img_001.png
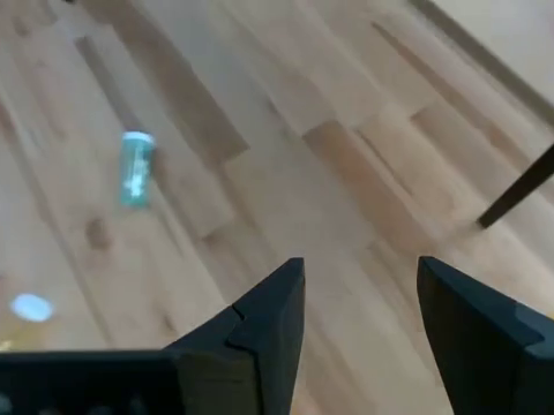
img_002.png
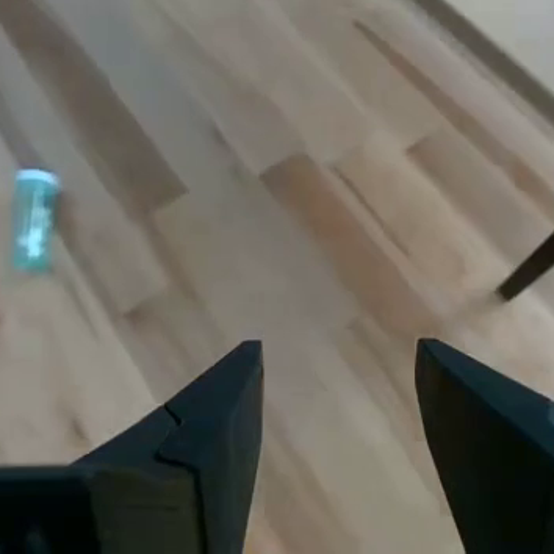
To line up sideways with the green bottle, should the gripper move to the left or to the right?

Left

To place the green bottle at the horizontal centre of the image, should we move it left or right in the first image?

Right

